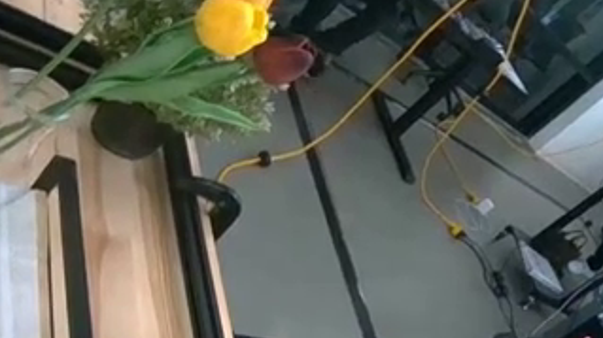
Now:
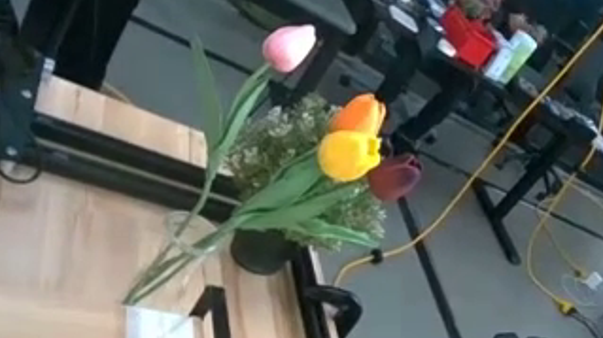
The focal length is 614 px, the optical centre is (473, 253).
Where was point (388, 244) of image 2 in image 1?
[277, 146]
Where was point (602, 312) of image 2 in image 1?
[490, 238]
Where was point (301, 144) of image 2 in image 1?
[180, 13]
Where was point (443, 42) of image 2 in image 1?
out of view
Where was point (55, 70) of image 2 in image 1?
out of view
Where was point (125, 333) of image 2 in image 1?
out of view
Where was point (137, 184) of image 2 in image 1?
out of view
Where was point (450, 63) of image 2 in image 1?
out of view
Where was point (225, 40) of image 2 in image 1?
out of view
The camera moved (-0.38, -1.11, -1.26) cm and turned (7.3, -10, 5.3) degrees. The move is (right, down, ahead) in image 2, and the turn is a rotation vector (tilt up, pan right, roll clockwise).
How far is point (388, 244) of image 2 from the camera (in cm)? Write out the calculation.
Same point in image 1: (277, 146)
Lens distortion: small
Without the rotation = (277, 146) rotated by (-7.3, 10, -5.3) degrees = (387, 241)
Disparity in y = 241 - 244 = -3 px, too small to triangulate
Estimated depth ≈ 266.3 cm
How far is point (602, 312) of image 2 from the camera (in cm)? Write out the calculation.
Same point in image 1: (490, 238)
Lens distortion: small
Without the rotation = (490, 238) rotated by (-7.3, 10, -5.3) degrees = (601, 310)
Disparity in y = 310 - 312 = -2 px, too small to triangulate
Estimated depth ≈ 365.9 cm
